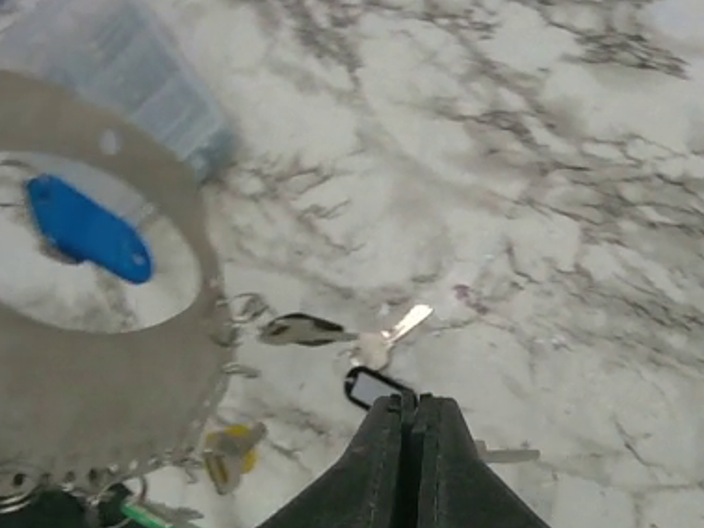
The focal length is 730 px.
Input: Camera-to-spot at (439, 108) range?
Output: Roughly 45.0 centimetres.
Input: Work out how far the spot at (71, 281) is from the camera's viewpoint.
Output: Roughly 53.2 centimetres.
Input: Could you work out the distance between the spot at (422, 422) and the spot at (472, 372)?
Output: Roughly 26.7 centimetres.
